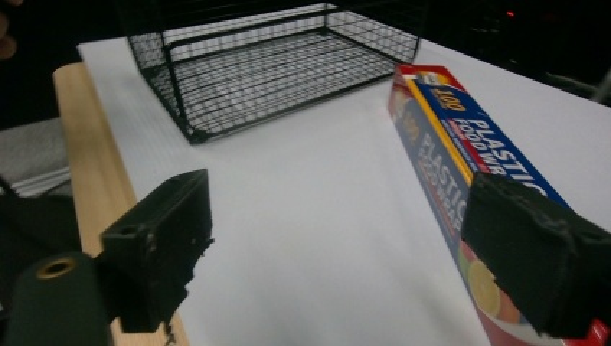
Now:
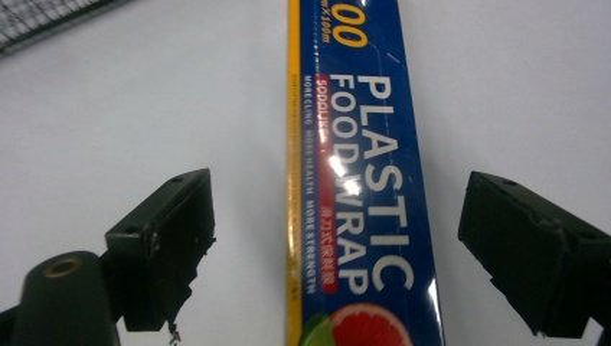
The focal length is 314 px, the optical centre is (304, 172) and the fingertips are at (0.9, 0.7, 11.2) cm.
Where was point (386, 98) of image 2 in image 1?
[487, 128]
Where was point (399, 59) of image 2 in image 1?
[485, 114]
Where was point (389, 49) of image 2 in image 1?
[477, 110]
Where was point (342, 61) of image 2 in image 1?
[457, 115]
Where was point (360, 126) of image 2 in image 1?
[480, 137]
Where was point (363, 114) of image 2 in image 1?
[479, 133]
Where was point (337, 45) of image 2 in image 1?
[450, 109]
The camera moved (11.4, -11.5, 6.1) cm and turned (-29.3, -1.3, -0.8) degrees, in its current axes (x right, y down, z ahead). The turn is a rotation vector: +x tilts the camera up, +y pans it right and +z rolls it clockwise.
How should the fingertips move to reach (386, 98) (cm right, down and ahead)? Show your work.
In image 1: (487, 128)
Lens distortion: small
Corrected for the turn = (487, 128) rotated by (29.3, 1.3, 0.8) degrees = (545, -66)
Disparity in y = -66 - 98 = -164 px
Pixels from centre = -66 - 172 = -238 px
Depth = (focal length * move down - pixels from centre * move ahead) / disparity = (314 * (-11.5) - (-238) * 6.1) / (-164) = (-3611 - (-1451.8)) / (-164) = -2159.2 / (-164) = 13.2 cm
Right of the camera = (x - centre x) * depth / focal length = (386 - 304) * 13.2 / 314 = 3.4 cm
Down from the camera = (y - centre y) * depth / focal length = (98 - 172) * 13.2 / 314 = -3.1 cm
From the fingertips = (right, down, depth) - fingertips = (3.4, -3.1, 13.2) - (0.9, 0.7, 11.2) = (2.5, -3.8, 2.0) cm
If I closed now, would that point be between the fingertips? no
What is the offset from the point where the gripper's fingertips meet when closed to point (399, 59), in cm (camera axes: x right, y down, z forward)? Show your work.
In image 1: (485, 114)
Lens distortion: small
Corrected for the turn = (485, 114) rotated by (29.3, 1.3, 0.8) degrees = (550, -88)
Disparity in x = 550 - 399 = 151 px
Pixels from centre = 550 - 304 = 246 px
Depth = (focal length * move right - pixels from centre * move ahead) / disparity = (314 * 11.4 - 246 * 6.1) / 151 = (3579.6 - 1500.6) / 151 = 2079 / 151 = 13.8 cm
Right of the camera = (x - centre x) * depth / focal length = (399 - 304) * 13.8 / 314 = 4.2 cm
Down from the camera = (y - centre y) * depth / focal length = (59 - 172) * 13.8 / 314 = -5.0 cm
From the fingertips = (right, down, depth) - fingertips = (4.2, -5.0, 13.8) - (0.9, 0.7, 11.2) = (3.3, -5.7, 2.6) cm
If I closed now, would that point be between the fingertips? no
